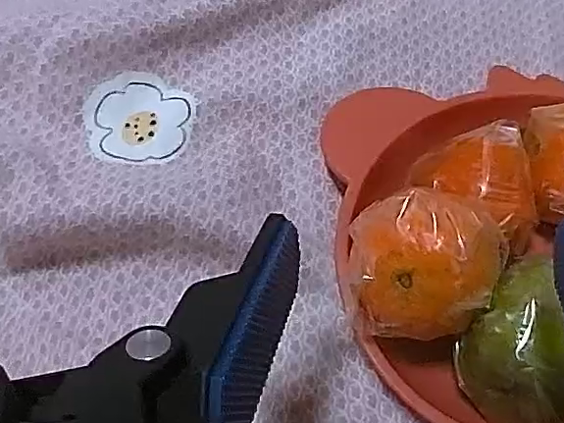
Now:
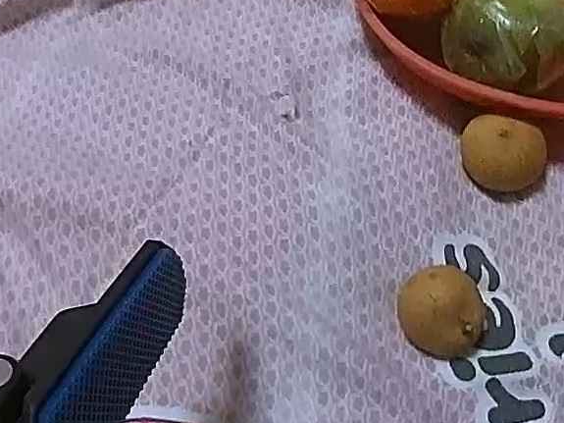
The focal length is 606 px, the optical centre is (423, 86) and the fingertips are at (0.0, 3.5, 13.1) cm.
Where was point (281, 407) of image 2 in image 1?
out of view
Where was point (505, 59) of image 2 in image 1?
[538, 407]
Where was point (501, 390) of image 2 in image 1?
out of view
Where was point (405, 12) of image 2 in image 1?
[413, 337]
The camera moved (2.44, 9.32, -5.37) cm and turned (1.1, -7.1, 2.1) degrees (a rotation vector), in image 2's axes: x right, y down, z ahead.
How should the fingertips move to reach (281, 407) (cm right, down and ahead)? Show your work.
Match in image 1: out of view, so can't triangulate
Depth ~ 13.2 cm
Right of the camera ~ -3.5 cm
Down from the camera ~ 8.0 cm
Offset = (right, down, depth) - fingertips = (-3.5, 8.0, 13.2) - (0.0, 3.5, 13.1) = (-3.5, 4.5, 0.1) cm
Would closing now pinch that exact spot? no
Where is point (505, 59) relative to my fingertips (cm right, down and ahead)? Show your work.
Match in image 1: (538, 407)
Lens distortion: too large to triangulate
Depth ~ 18.6 cm
Right of the camera = (x - centre x) * depth / focal length = (505 - 423) * 18.6 / 606 = 2.5 cm
Down from the camera = (y - centre y) * depth / focal length = (59 - 86) * 18.6 / 606 = -0.8 cm
Offset = (right, down, depth) - fingertips = (2.5, -0.8, 18.6) - (0.0, 3.5, 13.1) = (2.5, -4.3, 5.5) cm
Would closing now pinch that exact spot? no
